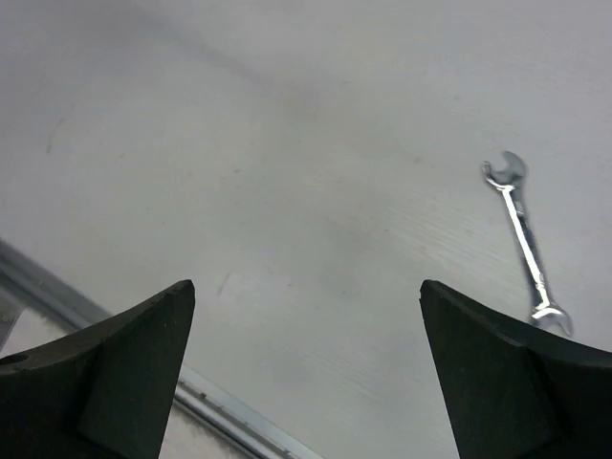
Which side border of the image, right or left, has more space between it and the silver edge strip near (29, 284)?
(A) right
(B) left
(A)

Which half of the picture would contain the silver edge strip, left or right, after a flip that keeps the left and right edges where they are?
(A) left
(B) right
(A)

